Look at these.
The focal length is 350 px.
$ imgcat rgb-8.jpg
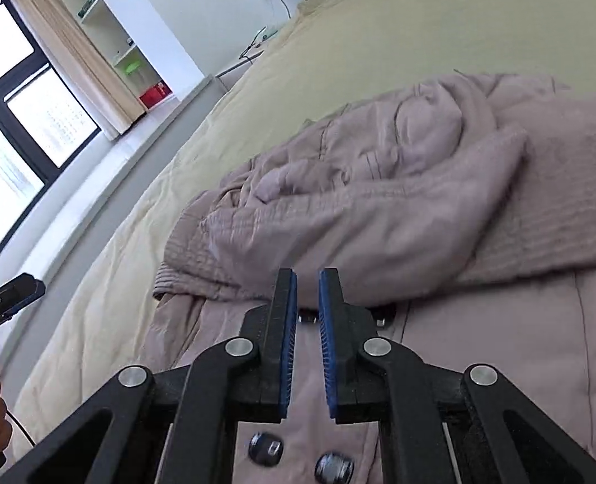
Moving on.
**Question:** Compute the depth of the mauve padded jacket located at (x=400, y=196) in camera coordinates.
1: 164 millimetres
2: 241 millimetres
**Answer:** 2

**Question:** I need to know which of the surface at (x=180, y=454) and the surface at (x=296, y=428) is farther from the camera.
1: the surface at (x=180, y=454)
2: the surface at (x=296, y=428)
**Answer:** 2

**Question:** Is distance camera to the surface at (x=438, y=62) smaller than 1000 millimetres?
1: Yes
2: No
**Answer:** 1

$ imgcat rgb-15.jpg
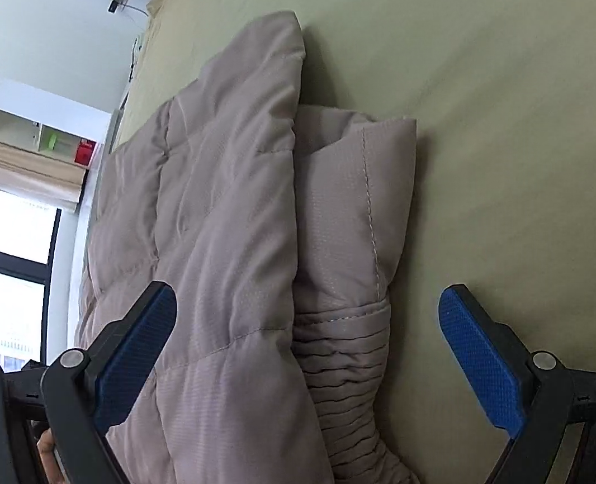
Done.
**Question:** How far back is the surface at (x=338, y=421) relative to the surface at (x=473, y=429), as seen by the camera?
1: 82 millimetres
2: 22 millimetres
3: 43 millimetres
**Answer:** 2

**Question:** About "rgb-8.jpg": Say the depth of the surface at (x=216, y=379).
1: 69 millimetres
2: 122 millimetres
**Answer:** 1

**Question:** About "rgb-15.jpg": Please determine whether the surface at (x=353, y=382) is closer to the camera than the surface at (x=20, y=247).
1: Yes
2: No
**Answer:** 1

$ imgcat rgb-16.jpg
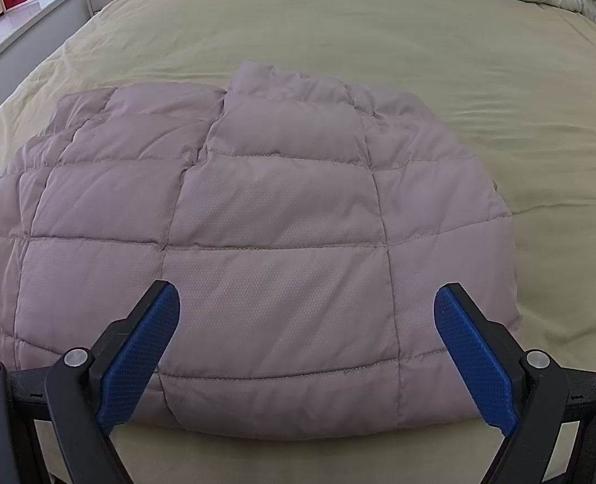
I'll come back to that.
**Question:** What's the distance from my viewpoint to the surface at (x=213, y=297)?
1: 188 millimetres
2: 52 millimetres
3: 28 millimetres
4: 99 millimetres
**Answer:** 1

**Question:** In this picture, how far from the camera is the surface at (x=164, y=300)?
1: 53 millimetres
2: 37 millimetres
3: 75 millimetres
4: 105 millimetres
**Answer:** 4

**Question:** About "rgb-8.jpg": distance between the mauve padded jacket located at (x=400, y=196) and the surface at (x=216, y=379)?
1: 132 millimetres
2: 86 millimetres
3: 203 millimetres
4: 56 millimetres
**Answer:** 3

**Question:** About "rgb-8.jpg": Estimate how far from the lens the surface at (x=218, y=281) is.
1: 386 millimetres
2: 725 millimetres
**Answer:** 1

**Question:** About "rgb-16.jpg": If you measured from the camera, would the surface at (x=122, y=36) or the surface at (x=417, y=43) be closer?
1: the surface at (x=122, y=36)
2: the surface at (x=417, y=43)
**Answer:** 2

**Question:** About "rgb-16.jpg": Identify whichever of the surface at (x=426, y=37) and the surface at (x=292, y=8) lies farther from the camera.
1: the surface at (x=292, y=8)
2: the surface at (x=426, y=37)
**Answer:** 1

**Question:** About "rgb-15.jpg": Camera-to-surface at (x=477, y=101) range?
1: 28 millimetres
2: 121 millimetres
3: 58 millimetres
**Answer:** 2

